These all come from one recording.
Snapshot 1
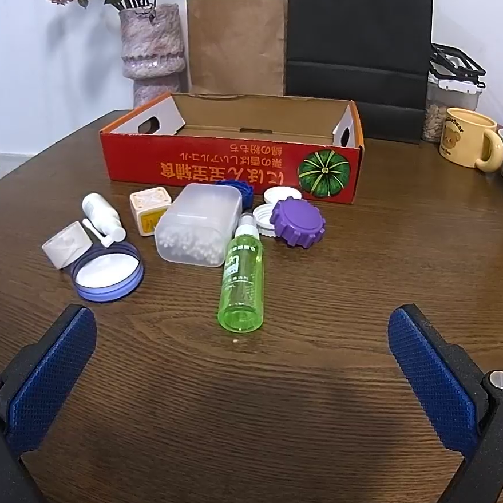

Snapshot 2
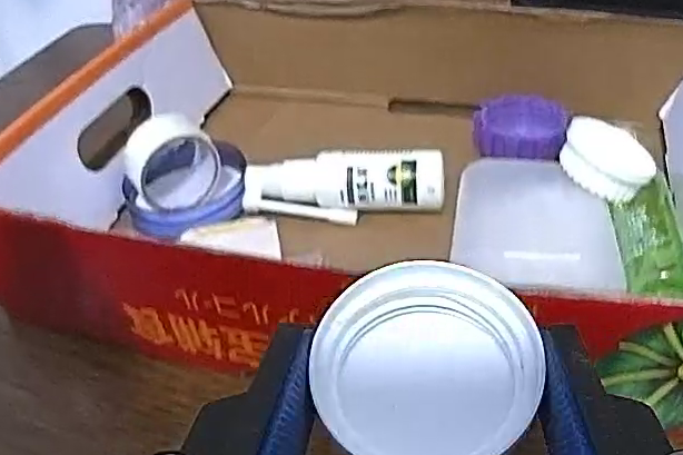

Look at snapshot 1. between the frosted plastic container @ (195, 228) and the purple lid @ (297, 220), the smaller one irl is the purple lid.
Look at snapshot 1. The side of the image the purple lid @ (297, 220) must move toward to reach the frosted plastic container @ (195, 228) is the left.
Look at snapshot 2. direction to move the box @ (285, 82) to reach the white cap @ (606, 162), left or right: right
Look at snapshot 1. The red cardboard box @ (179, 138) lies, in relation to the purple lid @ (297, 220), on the left side of it in the image.
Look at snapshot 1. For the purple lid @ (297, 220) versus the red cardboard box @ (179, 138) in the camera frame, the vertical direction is down.
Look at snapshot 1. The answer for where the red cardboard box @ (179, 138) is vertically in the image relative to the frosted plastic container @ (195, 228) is up.
